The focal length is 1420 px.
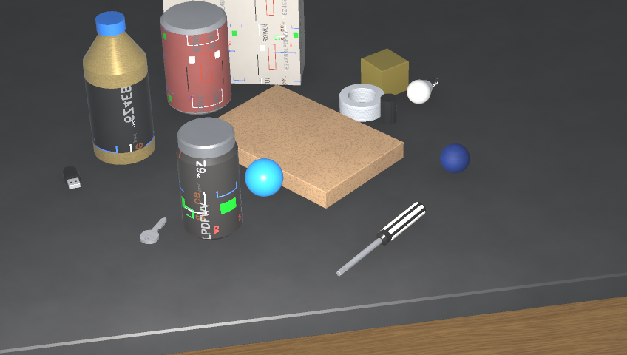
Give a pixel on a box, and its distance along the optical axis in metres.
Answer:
(310, 144), 1.519 metres

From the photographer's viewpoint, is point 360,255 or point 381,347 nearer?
point 360,255

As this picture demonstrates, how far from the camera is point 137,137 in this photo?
1.519 m

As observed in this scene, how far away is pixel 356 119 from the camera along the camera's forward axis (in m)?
1.593

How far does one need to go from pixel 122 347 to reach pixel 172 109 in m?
0.394

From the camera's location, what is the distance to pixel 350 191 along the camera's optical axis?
1.478m

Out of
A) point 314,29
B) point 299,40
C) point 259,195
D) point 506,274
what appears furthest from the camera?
point 314,29

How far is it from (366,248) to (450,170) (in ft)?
0.532

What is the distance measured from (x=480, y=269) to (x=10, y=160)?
530 mm

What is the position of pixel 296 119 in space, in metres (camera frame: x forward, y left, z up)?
(1.561, 0.018, 0.064)

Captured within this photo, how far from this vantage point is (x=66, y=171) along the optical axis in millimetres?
1506

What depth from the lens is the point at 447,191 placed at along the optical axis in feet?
4.852

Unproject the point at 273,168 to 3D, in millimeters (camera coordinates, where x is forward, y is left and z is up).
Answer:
(1456, 41, 9)

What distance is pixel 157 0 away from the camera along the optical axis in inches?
72.65

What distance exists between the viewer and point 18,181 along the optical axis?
150.9 centimetres

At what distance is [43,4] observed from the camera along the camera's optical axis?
6.042 feet

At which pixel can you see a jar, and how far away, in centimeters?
[209, 178], 136.8 centimeters

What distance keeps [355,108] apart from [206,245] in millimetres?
274

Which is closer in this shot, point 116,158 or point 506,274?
point 506,274
